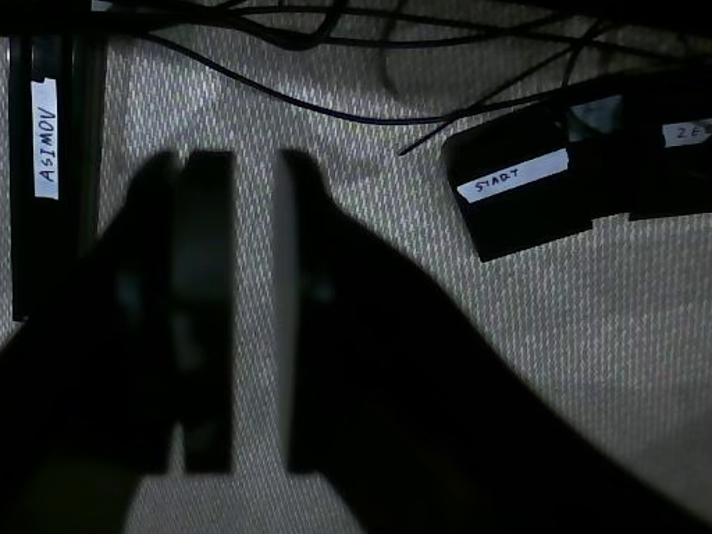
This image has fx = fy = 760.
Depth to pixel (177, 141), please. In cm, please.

58.2 cm

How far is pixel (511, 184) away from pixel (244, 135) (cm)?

20.5 cm

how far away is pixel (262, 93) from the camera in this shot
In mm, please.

565 mm

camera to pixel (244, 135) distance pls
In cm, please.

58.2 cm

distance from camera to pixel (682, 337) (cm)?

67.5 cm

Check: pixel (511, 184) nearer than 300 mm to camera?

No

